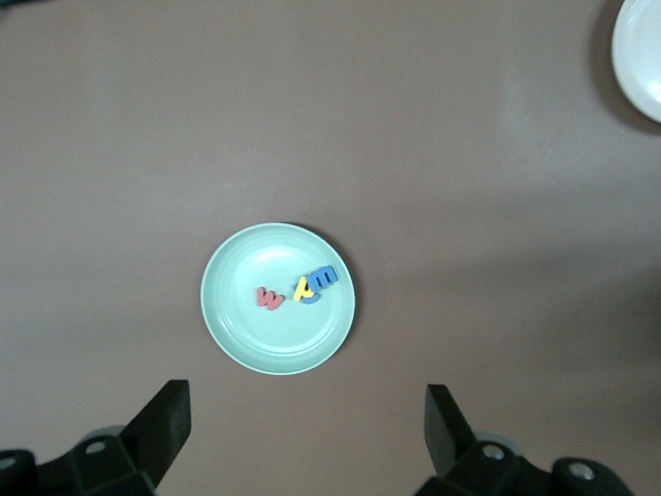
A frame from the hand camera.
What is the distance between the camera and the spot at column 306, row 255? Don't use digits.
fifty-two centimetres
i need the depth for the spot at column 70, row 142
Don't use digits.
fifty-three centimetres
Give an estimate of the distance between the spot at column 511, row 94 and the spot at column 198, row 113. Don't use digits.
thirty-nine centimetres
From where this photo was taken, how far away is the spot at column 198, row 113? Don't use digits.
fifty-two centimetres
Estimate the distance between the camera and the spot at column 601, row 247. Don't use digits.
fifty centimetres
